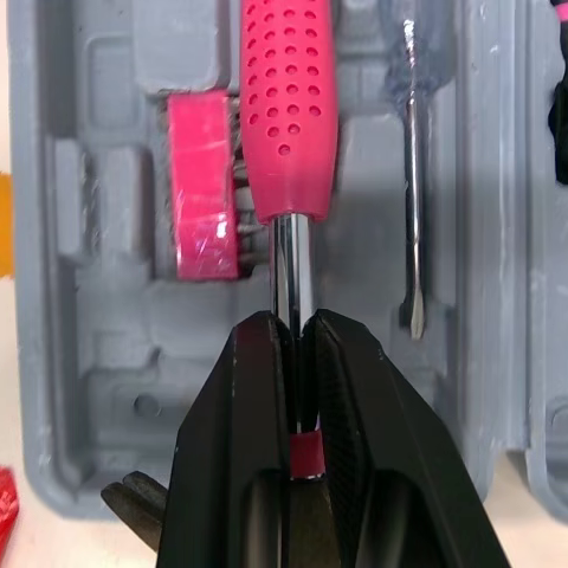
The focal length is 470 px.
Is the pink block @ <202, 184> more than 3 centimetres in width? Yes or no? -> No
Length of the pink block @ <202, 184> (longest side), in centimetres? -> Approx. 4.7 centimetres
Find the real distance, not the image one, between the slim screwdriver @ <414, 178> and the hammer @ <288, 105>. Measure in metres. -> Approx. 0.042 metres
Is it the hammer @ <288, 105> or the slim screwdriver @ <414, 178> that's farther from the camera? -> The slim screwdriver
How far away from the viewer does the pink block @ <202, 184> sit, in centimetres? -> Approx. 11.9 centimetres
